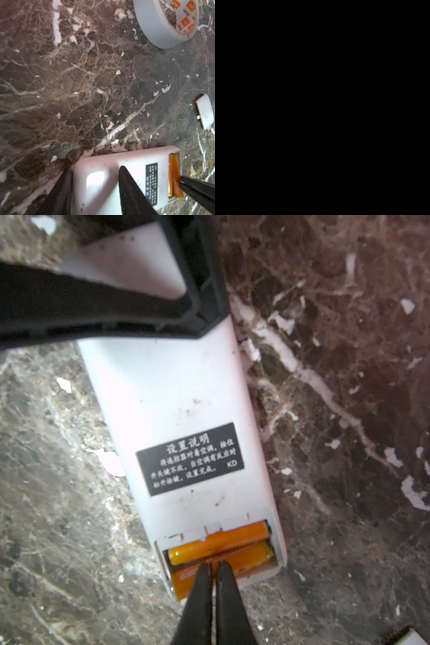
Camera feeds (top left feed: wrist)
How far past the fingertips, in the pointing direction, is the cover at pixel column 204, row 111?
Roughly 4.1 inches.
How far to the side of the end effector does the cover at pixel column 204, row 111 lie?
Around 7.1 inches right.
